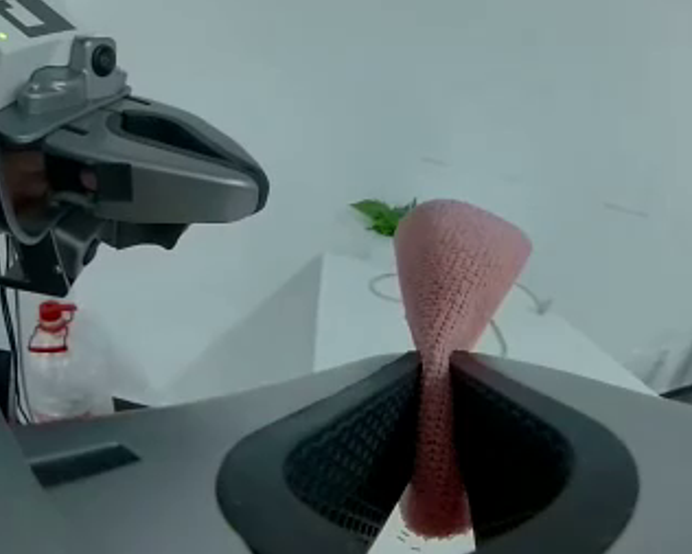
Prompt: Depth estimate for the surface at (204, 20), please.
Response: About 699 millimeters.

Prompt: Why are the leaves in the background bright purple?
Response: The leaves aren't purple; they are green.

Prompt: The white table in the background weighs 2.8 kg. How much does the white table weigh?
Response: 2.8 kg

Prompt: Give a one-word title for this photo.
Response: Grip

Prompt: Compute the norm of the vector from the cloth at (458, 259) to the surface at (204, 20).
Response: Around 952 millimeters.

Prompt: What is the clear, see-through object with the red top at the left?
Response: A plastic bottle

Prompt: Say whether the cloth at (458, 259) is located less than 50 millimeters from the camera that shot this. Write 1 for yes and 0 for no.
Response: 0

Prompt: What distance is there between the surface at (441, 226) and the surface at (200, 97)?
Response: Roughly 888 millimeters in a straight line.

